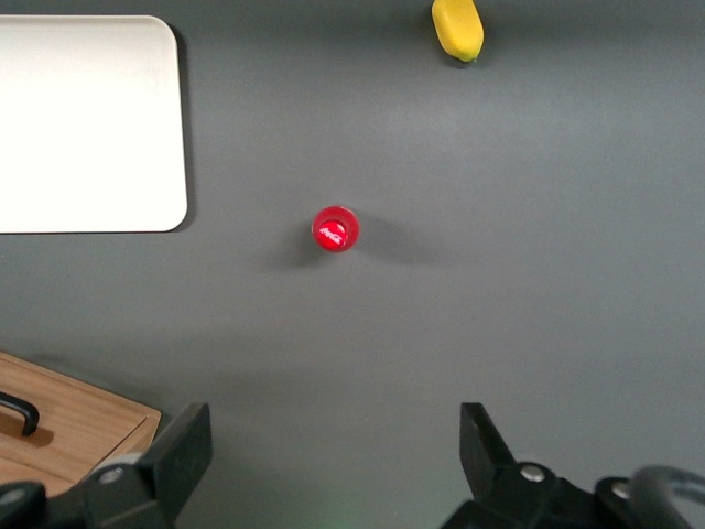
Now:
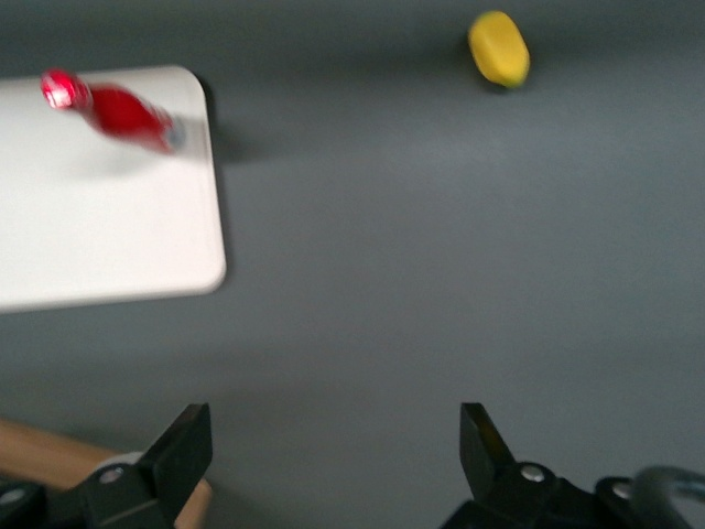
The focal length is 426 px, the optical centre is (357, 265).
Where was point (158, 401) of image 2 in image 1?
[118, 332]
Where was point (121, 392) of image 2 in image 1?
[85, 321]
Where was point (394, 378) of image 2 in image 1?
[340, 327]
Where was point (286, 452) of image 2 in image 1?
[236, 388]
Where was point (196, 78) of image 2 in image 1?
[170, 29]
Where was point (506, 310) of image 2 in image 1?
[447, 272]
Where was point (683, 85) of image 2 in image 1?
[629, 74]
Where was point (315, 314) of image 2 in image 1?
[270, 262]
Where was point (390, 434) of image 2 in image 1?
[332, 379]
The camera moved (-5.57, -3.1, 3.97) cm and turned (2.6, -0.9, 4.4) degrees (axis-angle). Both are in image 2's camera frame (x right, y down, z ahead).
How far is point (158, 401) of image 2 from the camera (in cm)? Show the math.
Same point in image 1: (118, 332)
Lens distortion: small
Without the rotation = (118, 332) rotated by (-2.6, 0.9, -4.4) degrees = (131, 369)
Shift in y = 369 − 401 = -32 px
Pixels from centre = 369 − 265 = 104 px
Depth = (focal length × move down − pixels from centre × move ahead) / shift = (426 × (-3.1) − 104 × 3.97) / (-32) = (-1320.6 − 412.88) / (-32) = -1733.48 / (-32) = 54.2 cm
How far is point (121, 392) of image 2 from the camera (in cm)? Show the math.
Same point in image 1: (85, 321)
Lens distortion: small
Without the rotation = (85, 321) rotated by (-2.6, 0.9, -4.4) degrees = (98, 361)
Shift in y = 361 − 392 = -31 px
Pixels from centre = 361 − 265 = 96 px
Depth = (focal length × move down − pixels from centre × move ahead) / shift = (426 × (-3.1) − 96 × 3.97) / (-31) = (-1320.6 − 381.12) / (-31) = -1701.72 / (-31) = 54.9 cm
